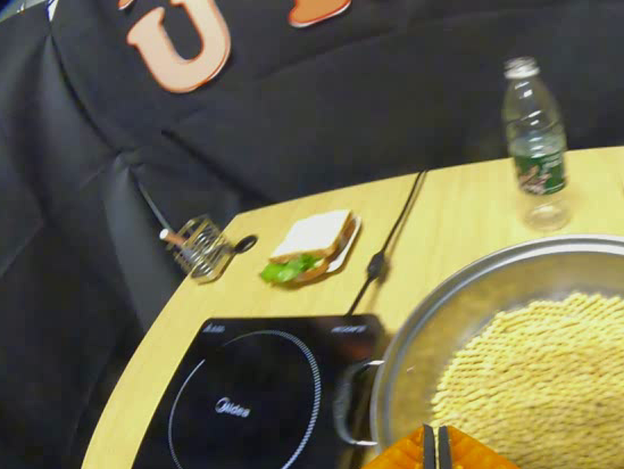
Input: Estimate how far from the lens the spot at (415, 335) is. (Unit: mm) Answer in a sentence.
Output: In this image, the depth of the spot at (415, 335) is roughly 254 mm.
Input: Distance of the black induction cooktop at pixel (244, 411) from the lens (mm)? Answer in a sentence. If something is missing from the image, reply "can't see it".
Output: The distance from the camera to the black induction cooktop at pixel (244, 411) is 297 mm.
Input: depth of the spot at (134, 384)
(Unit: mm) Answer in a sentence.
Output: The distance between the lens and the spot at (134, 384) is 490 mm.
